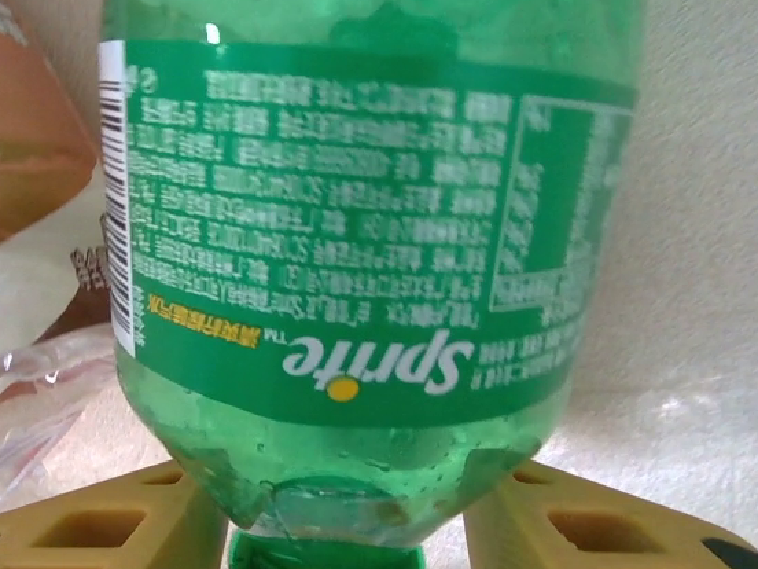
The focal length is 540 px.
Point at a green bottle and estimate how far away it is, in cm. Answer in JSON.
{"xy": [361, 230], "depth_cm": 4.6}
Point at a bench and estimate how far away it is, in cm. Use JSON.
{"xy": [705, 230], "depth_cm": 8.8}
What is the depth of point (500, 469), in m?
0.061
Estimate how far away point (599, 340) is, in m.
0.097
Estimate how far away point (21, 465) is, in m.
0.144
